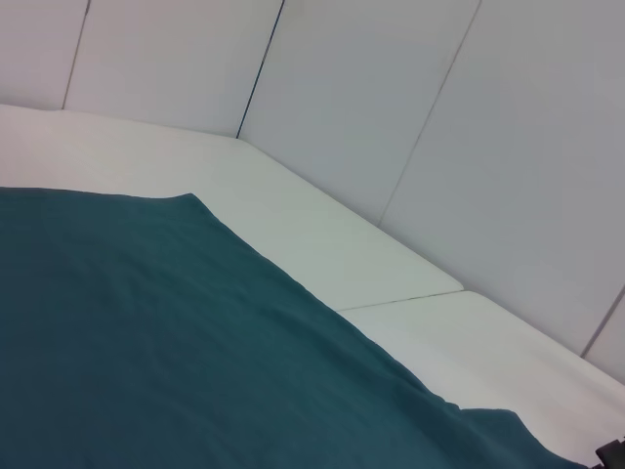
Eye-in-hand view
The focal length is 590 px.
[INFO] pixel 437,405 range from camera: 21 inches.
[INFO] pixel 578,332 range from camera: 33 inches.
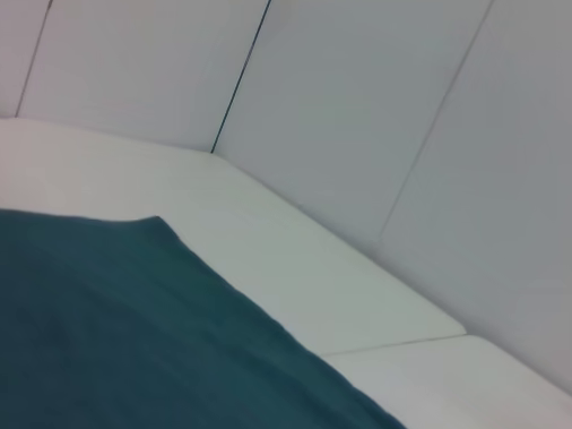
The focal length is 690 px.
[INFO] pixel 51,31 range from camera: 37 inches.
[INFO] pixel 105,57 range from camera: 40 inches.
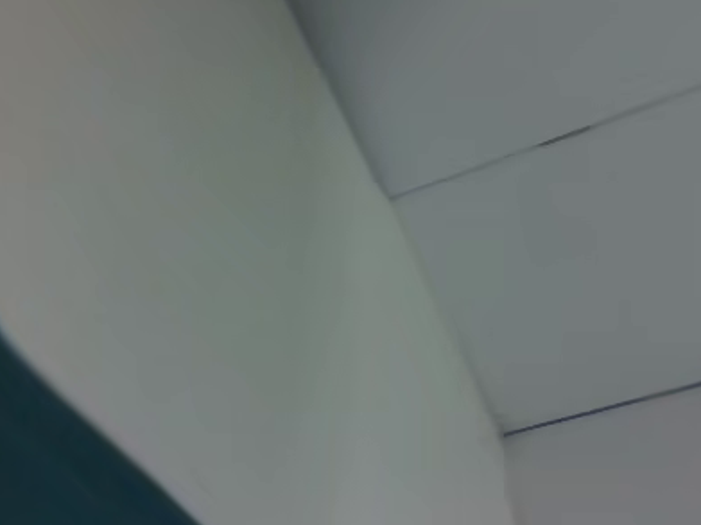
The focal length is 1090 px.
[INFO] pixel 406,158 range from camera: 40 inches.
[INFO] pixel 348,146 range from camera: 38 inches.
